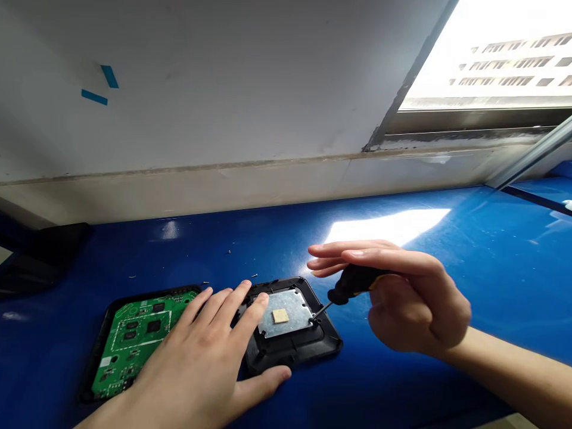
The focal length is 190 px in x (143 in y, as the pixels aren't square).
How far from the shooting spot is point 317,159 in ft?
1.32

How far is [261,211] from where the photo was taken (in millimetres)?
434

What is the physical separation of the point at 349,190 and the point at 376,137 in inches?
6.00

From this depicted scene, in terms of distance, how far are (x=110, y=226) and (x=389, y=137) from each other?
61.7cm

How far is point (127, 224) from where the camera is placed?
1.089ft

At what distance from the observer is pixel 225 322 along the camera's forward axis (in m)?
0.18

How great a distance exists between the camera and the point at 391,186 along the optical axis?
0.54 metres

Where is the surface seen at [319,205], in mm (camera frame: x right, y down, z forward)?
(75, -30, 475)

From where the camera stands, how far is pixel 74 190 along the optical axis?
0.26 meters

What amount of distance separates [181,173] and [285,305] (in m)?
0.32

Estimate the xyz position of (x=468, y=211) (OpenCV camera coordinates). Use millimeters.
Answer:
(407, -11, 508)

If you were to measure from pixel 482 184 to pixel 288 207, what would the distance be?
0.61m

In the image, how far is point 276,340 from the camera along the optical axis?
21.0cm

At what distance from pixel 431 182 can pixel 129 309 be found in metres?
0.75

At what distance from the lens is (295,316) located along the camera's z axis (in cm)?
22.6

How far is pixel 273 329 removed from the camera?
211 millimetres

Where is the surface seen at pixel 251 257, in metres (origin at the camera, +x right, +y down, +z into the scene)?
(-0.057, 0.092, 0.299)
